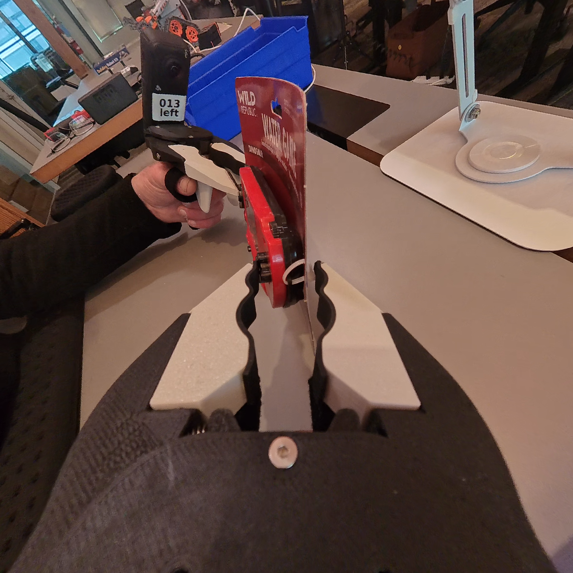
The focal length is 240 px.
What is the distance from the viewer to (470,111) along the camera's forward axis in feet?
0.960

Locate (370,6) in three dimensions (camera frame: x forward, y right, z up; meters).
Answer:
(2.011, 0.705, 2.345)

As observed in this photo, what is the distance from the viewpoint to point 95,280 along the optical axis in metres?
0.393

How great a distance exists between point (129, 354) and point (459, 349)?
14.69 inches

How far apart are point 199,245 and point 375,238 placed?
268 mm

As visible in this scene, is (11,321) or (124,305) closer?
(124,305)

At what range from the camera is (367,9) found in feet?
8.493

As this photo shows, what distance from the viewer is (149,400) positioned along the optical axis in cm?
6.3

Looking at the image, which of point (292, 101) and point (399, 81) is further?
point (399, 81)

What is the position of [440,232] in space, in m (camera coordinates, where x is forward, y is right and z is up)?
(0.254, 0.162, 0.057)

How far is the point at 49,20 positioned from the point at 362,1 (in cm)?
409.6

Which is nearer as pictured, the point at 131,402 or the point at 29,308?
the point at 131,402

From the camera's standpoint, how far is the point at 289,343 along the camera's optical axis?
250 millimetres

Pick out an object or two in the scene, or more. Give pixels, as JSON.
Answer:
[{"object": "blue bin", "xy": [248, 74]}]

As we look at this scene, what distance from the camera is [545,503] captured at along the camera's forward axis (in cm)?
14.3

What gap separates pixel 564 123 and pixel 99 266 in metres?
0.626

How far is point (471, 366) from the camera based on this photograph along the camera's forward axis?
18.8cm

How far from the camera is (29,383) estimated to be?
1.061 ft
